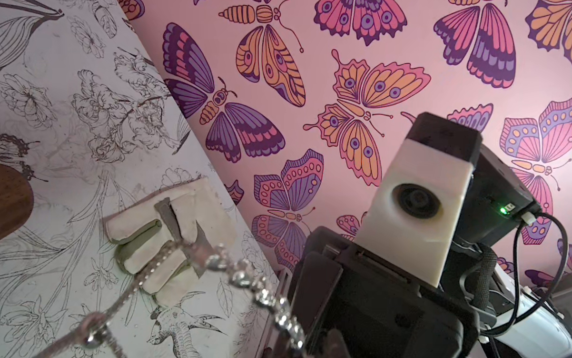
<question>distance from camera to the spot at pixel (415, 312)?</question>
<answer>15.9 cm</answer>
<question>If I'm looking through this camera, how far away is the spot at pixel (212, 91)?</question>
<answer>68.5 cm</answer>
<question>what is distance of the spot at pixel (240, 45) to the camera</question>
<answer>64.4 cm</answer>
<question>Report the depth value at the spot at pixel (63, 319).</question>
<answer>32.9 cm</answer>
<question>The spot at pixel (149, 318) — depth?</question>
<answer>40.9 cm</answer>
